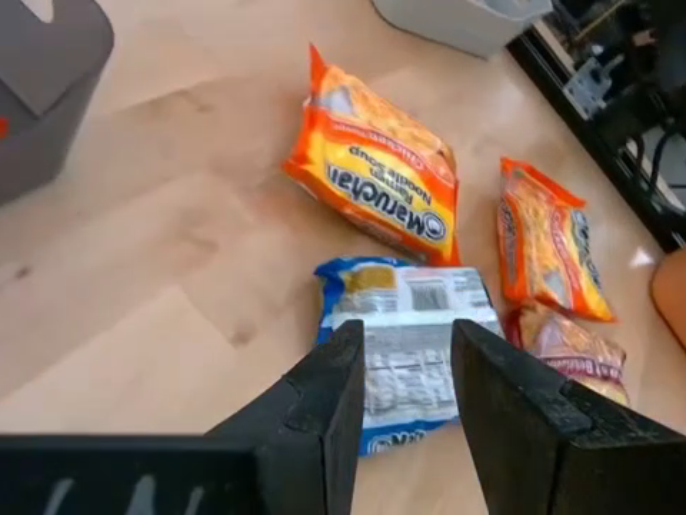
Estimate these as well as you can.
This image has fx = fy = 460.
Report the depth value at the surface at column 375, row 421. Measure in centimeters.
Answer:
It's about 23.3 cm away.
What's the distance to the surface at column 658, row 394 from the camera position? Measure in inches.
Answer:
Around 17.1 in.
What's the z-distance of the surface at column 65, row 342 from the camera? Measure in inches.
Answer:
Depth: 7.7 in.
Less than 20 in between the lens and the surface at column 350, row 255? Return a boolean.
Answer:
true
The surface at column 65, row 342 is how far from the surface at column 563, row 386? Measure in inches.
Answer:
Just about 7.7 in.
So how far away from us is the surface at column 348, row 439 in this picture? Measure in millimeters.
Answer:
79 mm.
